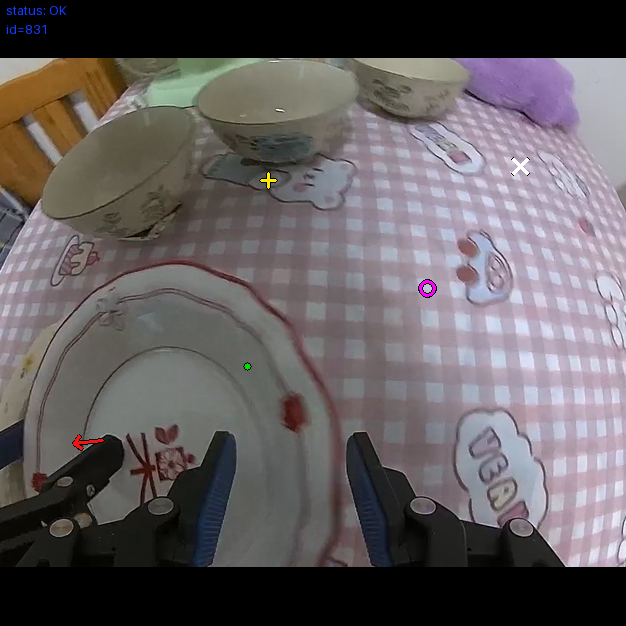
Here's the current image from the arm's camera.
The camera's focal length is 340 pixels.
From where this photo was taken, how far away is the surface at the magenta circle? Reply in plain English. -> The camera is 21.8 centimetres from the surface at the magenta circle.
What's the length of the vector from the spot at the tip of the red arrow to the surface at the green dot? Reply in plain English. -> My estimate is 10.8 centimetres.
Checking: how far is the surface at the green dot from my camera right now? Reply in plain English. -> Close to 13.3 centimetres.
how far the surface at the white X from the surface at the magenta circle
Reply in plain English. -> About 21.5 centimetres.
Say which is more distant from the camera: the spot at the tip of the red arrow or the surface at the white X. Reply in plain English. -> The surface at the white X is deeper.
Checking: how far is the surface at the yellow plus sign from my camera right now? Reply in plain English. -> The surface at the yellow plus sign sits about 26.6 centimetres away.
